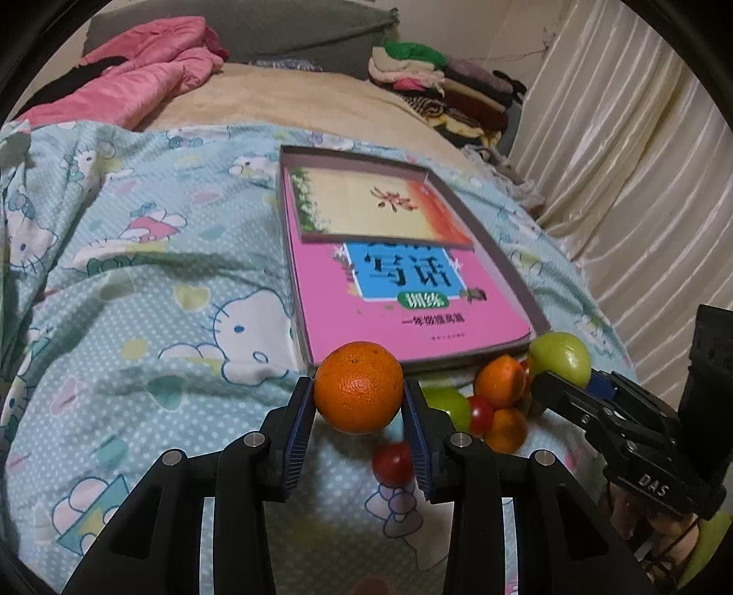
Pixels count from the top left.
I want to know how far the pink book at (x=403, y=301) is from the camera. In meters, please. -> 0.231
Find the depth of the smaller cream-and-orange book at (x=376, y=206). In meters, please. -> 0.295
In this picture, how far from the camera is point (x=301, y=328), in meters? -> 0.157
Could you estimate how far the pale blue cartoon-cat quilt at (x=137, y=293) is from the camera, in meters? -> 0.159
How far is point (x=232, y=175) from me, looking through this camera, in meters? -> 0.271
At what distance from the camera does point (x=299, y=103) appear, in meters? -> 0.566
